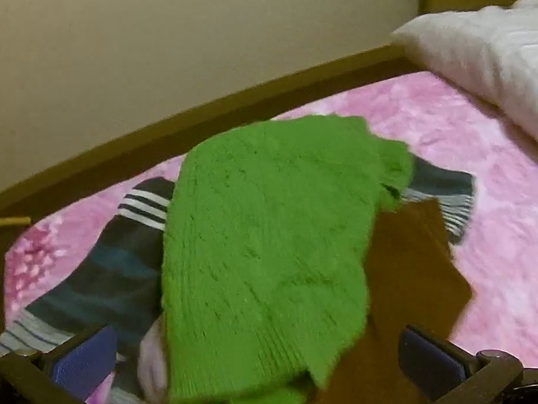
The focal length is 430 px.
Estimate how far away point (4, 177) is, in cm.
136.4
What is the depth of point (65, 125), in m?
1.380
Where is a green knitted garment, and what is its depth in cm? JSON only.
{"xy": [275, 206], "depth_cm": 41.9}
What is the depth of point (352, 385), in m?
0.372
